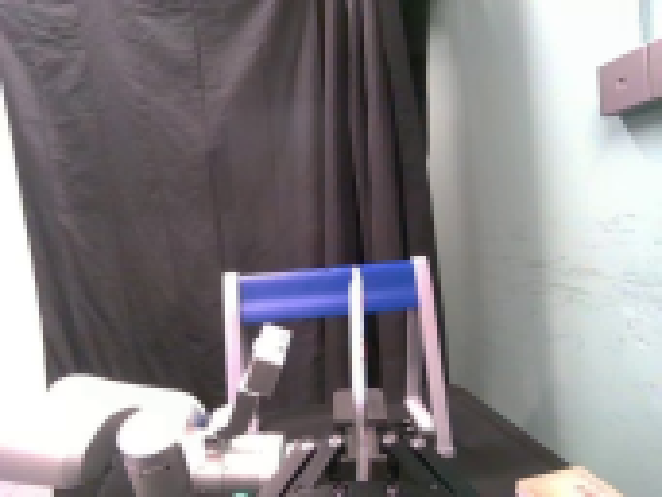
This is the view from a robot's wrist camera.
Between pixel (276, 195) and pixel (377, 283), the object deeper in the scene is pixel (276, 195).
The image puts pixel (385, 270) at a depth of 0.6 m.
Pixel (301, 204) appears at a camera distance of 1.2 m.
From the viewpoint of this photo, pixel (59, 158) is 1.3 m away.
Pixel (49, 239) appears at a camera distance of 1.3 m.
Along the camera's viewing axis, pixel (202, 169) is 1.2 m out.
